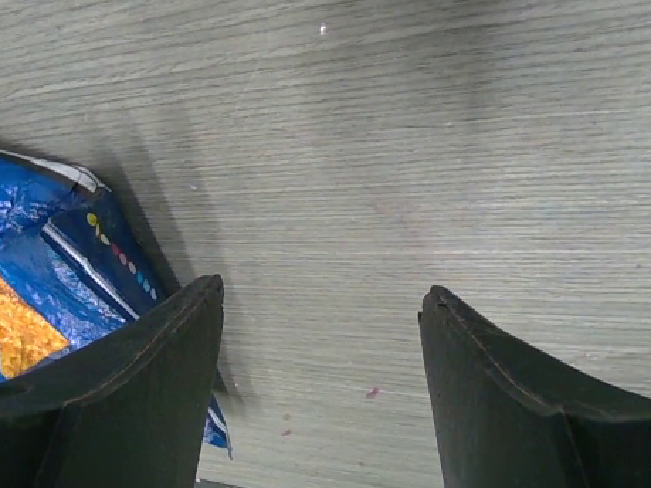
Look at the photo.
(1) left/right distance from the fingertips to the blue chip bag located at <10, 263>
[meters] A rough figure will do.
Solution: Maybe 0.14 meters to the left.
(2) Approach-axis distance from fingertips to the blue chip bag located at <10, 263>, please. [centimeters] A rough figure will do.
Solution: 6 centimeters along the approach axis.
